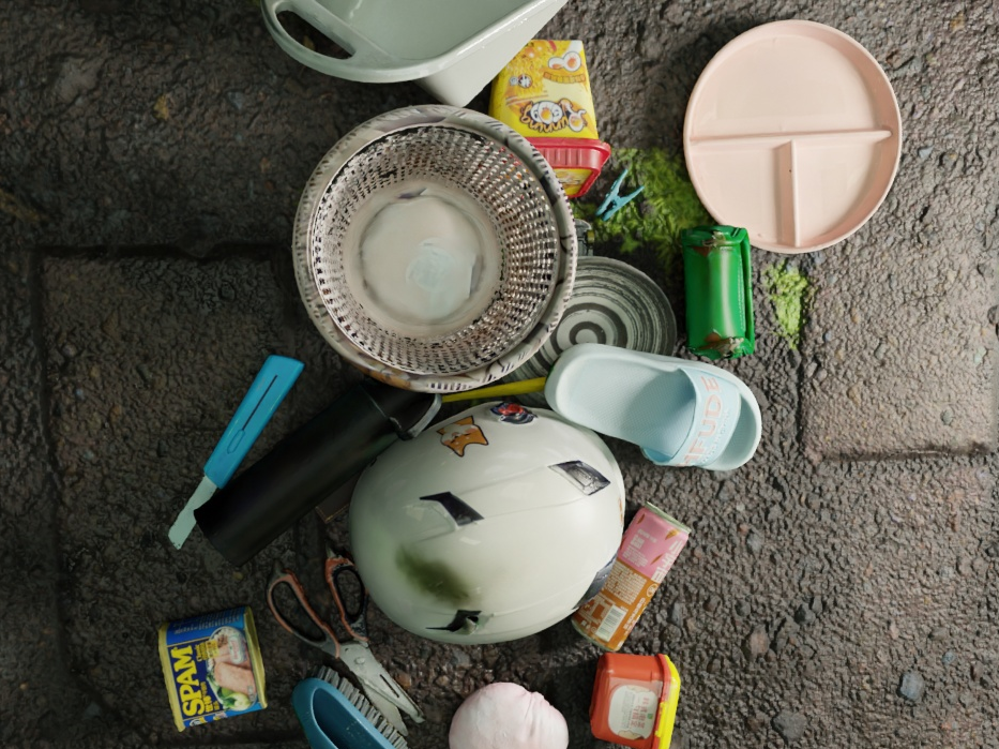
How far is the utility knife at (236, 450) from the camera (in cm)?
94.4
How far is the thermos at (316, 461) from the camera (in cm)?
90.2
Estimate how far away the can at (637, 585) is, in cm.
99.6
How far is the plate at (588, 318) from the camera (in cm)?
96.2
